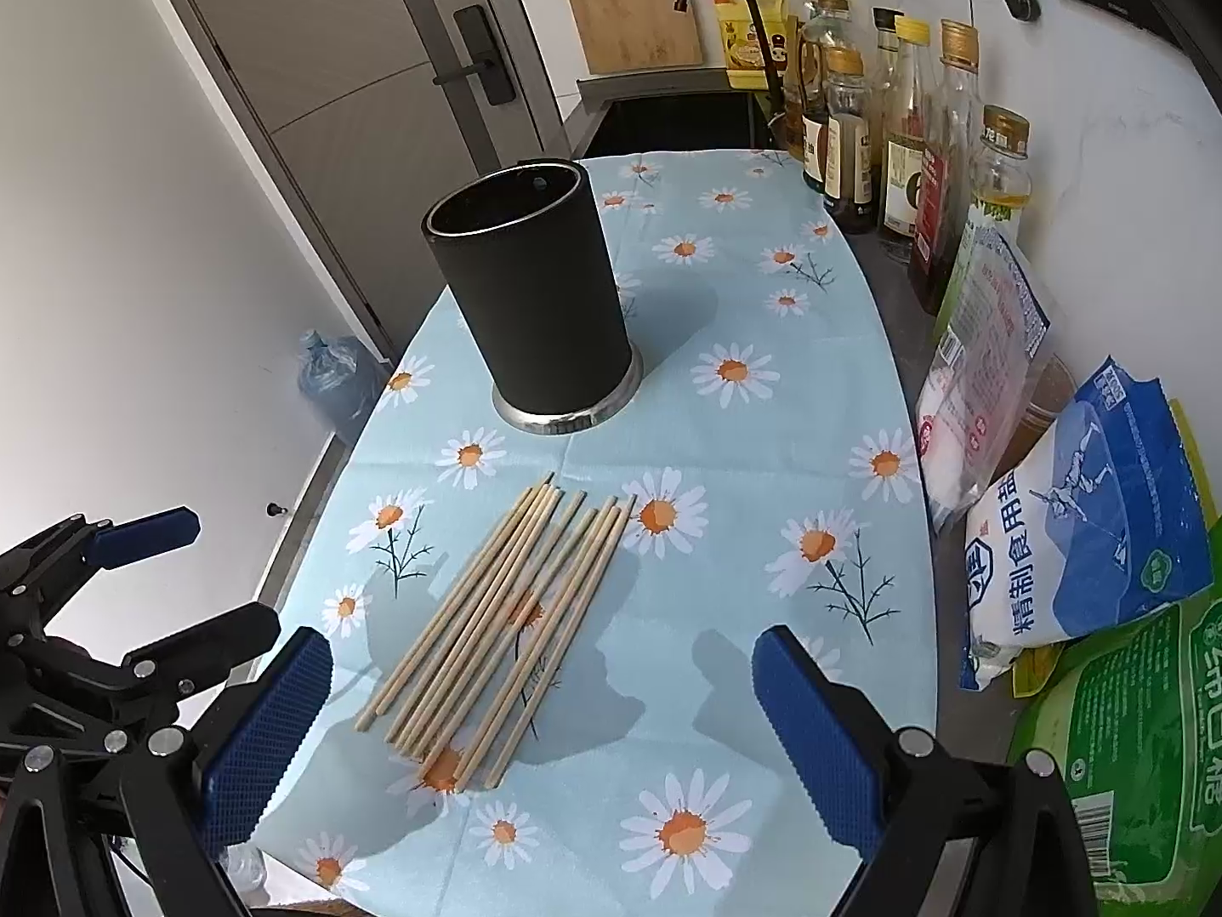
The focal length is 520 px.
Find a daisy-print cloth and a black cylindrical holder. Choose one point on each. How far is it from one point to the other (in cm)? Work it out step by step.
Daisy-print cloth: at (650, 852), depth ≈ 20.8 cm
Black cylindrical holder: at (518, 242), depth ≈ 26.4 cm
Gap across the image ≈ 32.1 cm
Depth gap = 26.4 - 20.8 = 5.6 cm
Total distance = sqrt(gap across the image^2 + depth gap^2) = sqrt(32.1^2 + 5.6^2) = 32.6 cm
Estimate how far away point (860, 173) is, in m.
0.370
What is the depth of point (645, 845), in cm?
21.1
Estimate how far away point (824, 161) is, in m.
0.442
